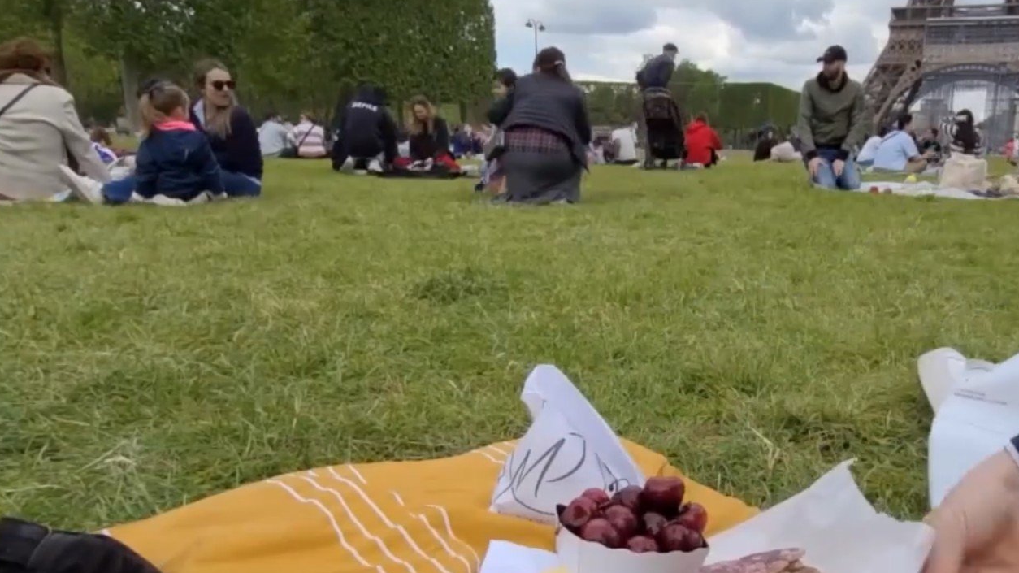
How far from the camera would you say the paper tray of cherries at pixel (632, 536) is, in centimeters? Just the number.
72.1

